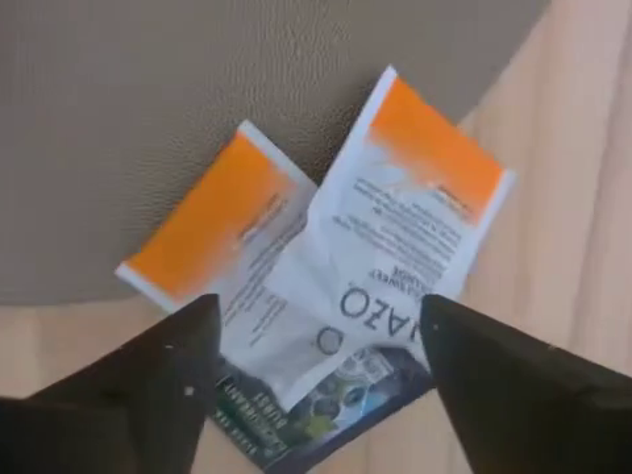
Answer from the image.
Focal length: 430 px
Question: Gripper needs to face the darker packet at (302, 402). What's the shift across and up/down in centimetres? Round it.
Answer: Aiming the tool tip at the darker packet at (302, 402) without moving forward requires 0 centimetres to the left and 5 centimetres down.

